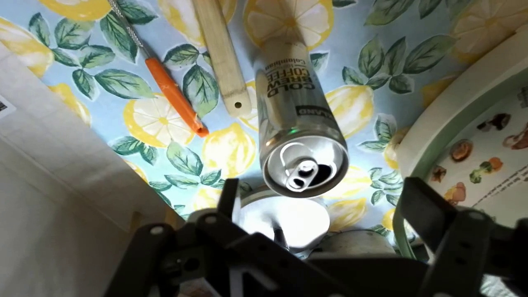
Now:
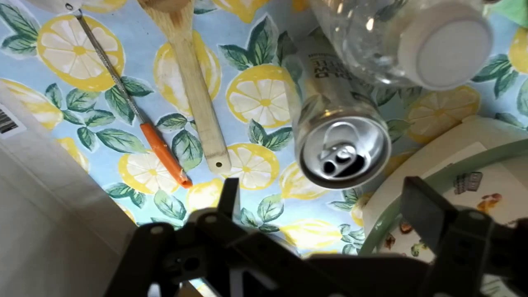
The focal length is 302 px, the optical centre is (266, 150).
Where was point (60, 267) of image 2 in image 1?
[70, 249]
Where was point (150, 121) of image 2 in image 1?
[156, 56]
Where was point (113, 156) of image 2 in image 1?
[117, 104]
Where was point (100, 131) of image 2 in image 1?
[99, 73]
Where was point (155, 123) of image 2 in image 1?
[162, 58]
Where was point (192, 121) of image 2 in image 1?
[205, 53]
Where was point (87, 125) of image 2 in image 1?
[83, 67]
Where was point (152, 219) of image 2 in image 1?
[166, 177]
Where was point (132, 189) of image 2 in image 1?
[141, 144]
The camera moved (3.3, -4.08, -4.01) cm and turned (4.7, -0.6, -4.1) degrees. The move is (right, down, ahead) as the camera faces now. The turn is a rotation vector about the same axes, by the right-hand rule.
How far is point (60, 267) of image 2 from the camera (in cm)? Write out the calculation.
In image 1: (70, 249)
Lens distortion: small
Corrected for the turn = (70, 249) rotated by (-4.7, 0.6, 4.1) degrees = (61, 262)
Parallax in y = 262 - 267 = -5 px, too small to triangulate
Estimated depth ≈ 142.2 cm
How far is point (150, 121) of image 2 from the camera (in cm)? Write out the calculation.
In image 1: (156, 56)
Lens distortion: small
Corrected for the turn = (156, 56) rotated by (-4.7, 0.6, 4.1) degrees = (168, 76)
Parallax in y = 76 - 121 = -45 px
Pixels from centre = 76 - 150 = -74 px
Depth = (focal length * move down - pixels from centre * move ahead) / parallax = (302 * (-4.08) - (-74) * (-4.01)) / (-45) = (-1232.16 - 296.74) / (-45) = -1528.9 / (-45) = 34.0 cm
